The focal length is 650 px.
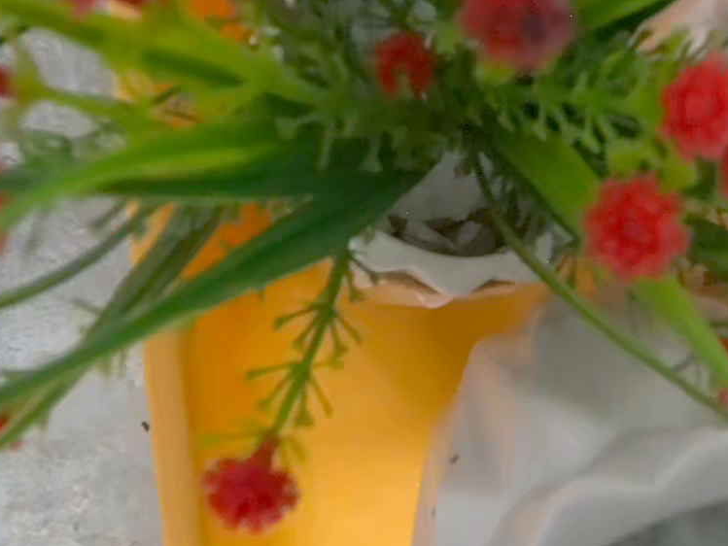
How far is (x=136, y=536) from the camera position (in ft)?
0.677

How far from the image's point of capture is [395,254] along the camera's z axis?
0.133 m

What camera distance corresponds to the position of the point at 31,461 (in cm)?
20.5

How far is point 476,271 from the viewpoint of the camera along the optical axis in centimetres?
14.1

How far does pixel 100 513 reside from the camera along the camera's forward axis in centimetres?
20.6
